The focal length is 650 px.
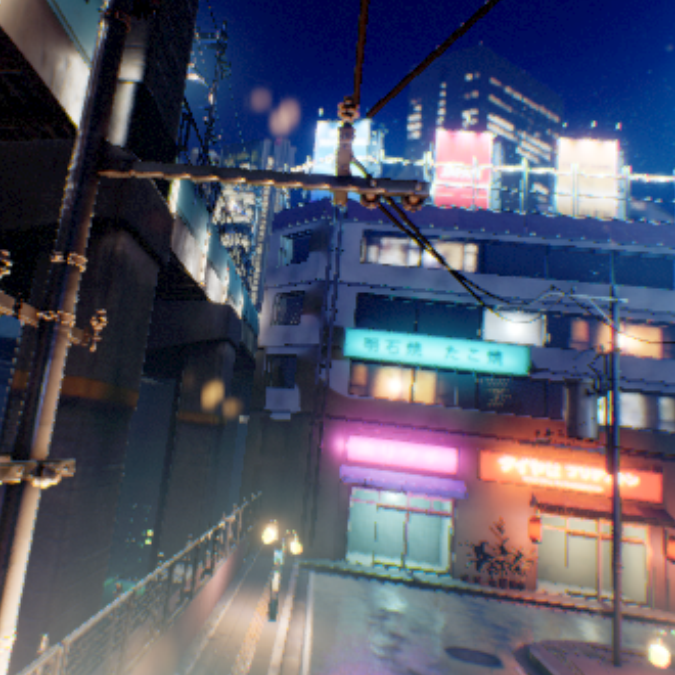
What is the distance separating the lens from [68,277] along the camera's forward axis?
4009mm

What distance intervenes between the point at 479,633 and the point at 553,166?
76.1 feet

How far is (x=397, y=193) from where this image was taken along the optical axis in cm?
422

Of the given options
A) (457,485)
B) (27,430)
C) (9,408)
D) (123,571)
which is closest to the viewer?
(27,430)

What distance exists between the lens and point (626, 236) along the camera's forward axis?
3078 cm

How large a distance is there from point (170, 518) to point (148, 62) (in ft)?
55.8

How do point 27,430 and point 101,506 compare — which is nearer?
point 27,430

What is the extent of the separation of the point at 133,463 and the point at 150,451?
1910 millimetres

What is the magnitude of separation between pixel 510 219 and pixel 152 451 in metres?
37.5

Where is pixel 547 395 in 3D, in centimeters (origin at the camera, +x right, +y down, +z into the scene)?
(876, 232, 3022)

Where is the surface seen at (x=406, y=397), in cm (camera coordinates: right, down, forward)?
(279, 251, 2998)

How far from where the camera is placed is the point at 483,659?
1803cm

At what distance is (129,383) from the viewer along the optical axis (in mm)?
13020

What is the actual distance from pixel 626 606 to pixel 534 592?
3352 millimetres

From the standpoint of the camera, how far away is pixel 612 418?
65.1 ft

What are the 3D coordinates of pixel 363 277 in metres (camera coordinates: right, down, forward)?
(0.99, -2.86, 30.12)

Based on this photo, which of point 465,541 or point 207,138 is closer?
point 207,138

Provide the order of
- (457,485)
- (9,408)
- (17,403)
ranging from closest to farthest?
(17,403)
(9,408)
(457,485)

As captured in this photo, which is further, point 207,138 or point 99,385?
point 207,138

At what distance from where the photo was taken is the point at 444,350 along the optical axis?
97.2 ft

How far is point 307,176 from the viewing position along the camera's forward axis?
4.21 meters

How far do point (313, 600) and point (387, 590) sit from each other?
14.2 feet

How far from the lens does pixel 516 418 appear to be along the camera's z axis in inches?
1156
